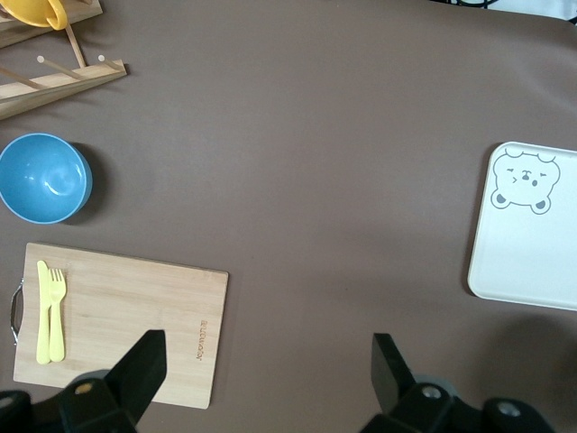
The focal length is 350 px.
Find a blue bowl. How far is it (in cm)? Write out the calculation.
Pixel: (45, 175)
Edges: (45, 133), (45, 223)
Size in the image = 223 - 133 = 90 px
True size: about 13.5 cm
Depth = focal length * true size / size in the image = 350 * 13.5 / 90 = 52.5 cm
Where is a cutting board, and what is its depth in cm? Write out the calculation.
Pixel: (121, 297)
Edges: (23, 311), (218, 340)
Size in the image = sqrt((218 - 23)^2 + (340 - 311)^2) = 197 px
True size: about 32.7 cm
Depth = focal length * true size / size in the image = 350 * 32.7 / 197 = 58.1 cm
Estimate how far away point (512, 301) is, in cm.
59.9
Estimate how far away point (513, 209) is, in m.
0.59
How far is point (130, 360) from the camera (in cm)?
12.2
